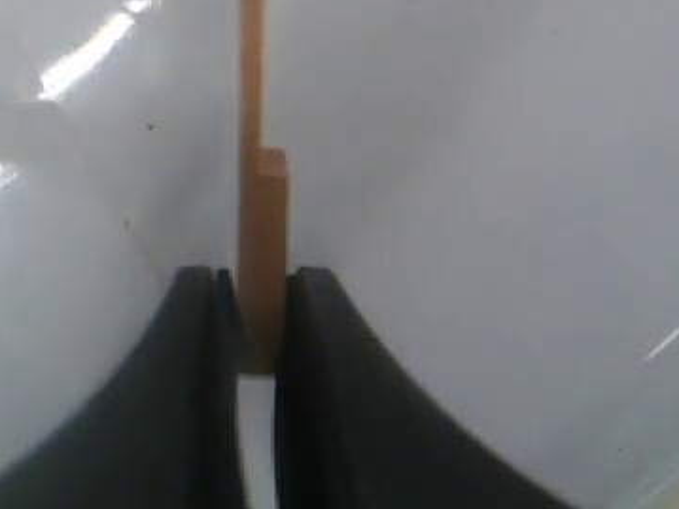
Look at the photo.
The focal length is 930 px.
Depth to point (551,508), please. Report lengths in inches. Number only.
2.8

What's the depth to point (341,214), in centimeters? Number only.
17.1

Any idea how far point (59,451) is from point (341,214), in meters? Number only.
0.100

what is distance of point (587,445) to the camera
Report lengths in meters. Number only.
0.189

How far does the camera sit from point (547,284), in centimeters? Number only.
17.9

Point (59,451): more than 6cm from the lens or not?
yes

